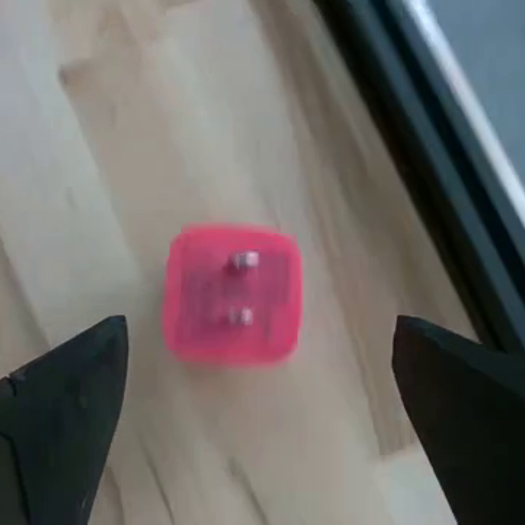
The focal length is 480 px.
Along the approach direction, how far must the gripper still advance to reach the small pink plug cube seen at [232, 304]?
About 1 cm.
